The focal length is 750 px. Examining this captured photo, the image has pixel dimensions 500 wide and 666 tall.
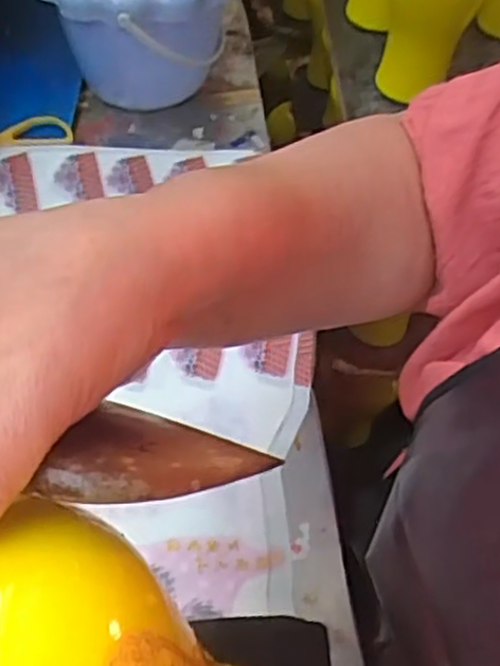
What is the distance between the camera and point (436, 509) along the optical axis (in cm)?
27.2

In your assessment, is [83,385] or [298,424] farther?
[298,424]

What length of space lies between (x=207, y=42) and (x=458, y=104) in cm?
31.8

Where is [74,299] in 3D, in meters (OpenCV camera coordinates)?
(-0.042, -0.008, 0.180)

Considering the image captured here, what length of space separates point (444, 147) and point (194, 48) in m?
0.32

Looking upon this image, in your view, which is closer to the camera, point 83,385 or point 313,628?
point 83,385

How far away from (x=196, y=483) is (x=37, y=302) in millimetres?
58

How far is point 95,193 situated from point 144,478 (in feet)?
1.43

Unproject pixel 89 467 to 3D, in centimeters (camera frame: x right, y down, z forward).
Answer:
(-3.8, 3.2, 17.6)

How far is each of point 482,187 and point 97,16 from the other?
13.52 inches

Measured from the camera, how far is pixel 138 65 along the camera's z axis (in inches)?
23.00

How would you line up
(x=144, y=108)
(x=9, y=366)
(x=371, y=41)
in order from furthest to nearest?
1. (x=371, y=41)
2. (x=144, y=108)
3. (x=9, y=366)

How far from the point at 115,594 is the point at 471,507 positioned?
5.08 inches

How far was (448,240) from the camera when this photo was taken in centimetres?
32.6

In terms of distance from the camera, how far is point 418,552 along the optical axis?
0.930ft

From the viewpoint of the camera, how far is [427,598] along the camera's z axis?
0.28 m

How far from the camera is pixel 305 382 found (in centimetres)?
47.1

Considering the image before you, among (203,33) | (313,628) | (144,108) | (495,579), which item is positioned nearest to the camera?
(495,579)

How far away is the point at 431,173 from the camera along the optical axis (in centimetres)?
32.9

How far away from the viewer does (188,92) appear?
0.63 metres

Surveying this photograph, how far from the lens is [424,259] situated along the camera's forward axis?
0.35 m

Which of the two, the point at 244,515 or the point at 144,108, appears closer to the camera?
the point at 244,515

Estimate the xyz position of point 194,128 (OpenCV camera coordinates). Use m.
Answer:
(-0.046, -0.169, 0.622)
